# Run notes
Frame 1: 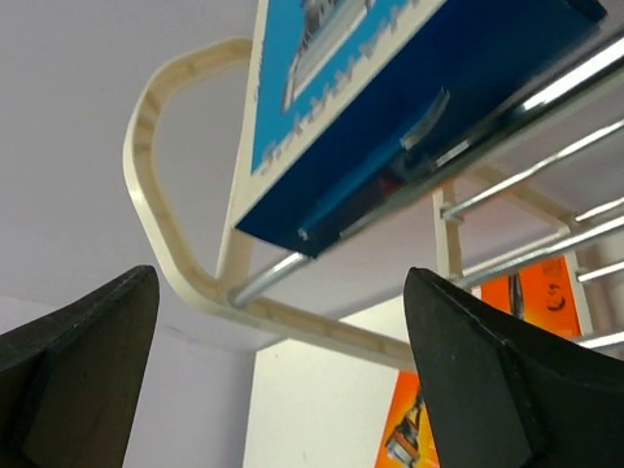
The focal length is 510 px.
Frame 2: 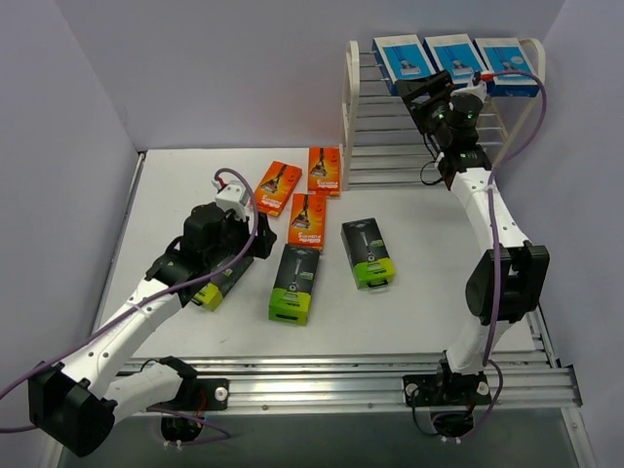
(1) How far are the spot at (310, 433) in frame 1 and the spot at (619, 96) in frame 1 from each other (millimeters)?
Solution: 597 millimeters.
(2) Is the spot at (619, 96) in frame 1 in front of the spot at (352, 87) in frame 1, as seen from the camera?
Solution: No.
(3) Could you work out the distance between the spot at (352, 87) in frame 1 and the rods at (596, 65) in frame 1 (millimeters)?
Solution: 55 millimeters.
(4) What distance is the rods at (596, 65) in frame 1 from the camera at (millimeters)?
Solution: 115 millimeters.
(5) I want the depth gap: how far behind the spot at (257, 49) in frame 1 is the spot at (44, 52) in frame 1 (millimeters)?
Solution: 131 millimeters.
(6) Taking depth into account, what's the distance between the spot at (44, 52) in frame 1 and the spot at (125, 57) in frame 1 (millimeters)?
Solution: 59 millimeters.
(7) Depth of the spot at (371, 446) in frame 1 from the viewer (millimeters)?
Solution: 645 millimeters.
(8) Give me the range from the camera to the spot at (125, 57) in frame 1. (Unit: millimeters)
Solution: 353 millimeters.
